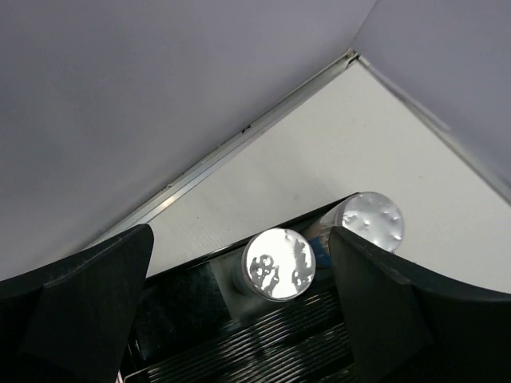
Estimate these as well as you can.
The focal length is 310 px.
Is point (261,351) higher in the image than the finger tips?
No.
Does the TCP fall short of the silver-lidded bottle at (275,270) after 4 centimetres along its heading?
no
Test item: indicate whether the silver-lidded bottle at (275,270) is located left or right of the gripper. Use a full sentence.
Relative to the end effector, the silver-lidded bottle at (275,270) falls on the right.
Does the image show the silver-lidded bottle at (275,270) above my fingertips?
No.
